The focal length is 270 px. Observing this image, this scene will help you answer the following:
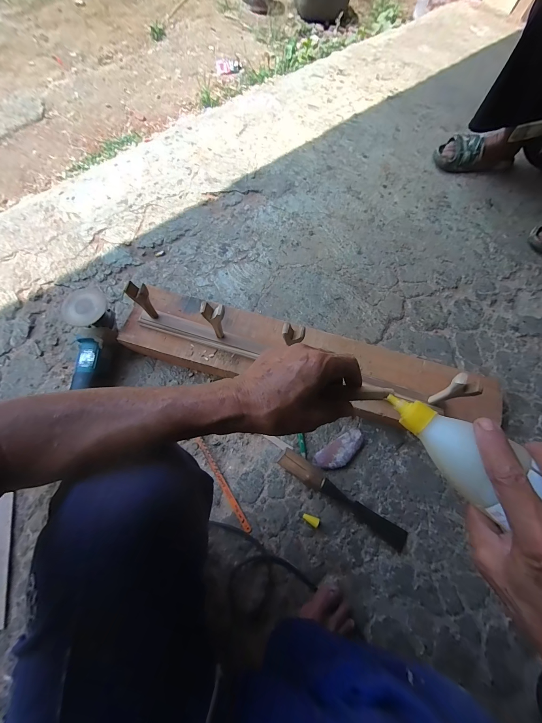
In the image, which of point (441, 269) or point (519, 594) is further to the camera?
point (441, 269)

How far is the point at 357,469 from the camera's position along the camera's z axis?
22.66 inches

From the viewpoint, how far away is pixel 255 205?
0.826 meters

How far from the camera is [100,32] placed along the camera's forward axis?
55.53 inches

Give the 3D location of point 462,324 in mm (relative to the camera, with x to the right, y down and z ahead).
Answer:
(492, -94, 702)

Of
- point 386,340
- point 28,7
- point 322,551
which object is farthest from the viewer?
point 28,7

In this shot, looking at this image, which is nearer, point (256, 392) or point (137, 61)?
point (256, 392)

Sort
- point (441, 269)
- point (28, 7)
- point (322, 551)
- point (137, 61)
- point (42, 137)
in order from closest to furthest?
point (322, 551) < point (441, 269) < point (42, 137) < point (137, 61) < point (28, 7)

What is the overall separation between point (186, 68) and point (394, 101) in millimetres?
930

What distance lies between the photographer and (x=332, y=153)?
905mm

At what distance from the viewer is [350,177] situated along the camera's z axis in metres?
0.876

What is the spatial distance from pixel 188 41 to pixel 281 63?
0.535m

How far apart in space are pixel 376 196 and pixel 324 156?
0.226 m

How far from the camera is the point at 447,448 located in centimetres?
24.9

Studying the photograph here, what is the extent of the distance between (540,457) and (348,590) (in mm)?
460

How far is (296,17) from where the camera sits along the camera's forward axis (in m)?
1.442

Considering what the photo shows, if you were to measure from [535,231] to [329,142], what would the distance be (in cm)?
68.3

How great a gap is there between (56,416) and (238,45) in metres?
1.907

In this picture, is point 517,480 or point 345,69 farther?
point 345,69

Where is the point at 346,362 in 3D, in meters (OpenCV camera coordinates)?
(0.071, 0.001, 0.258)

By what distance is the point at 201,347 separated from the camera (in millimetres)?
590

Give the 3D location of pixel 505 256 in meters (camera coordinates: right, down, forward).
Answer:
(0.670, -0.299, 0.779)

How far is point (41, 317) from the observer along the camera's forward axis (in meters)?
0.685
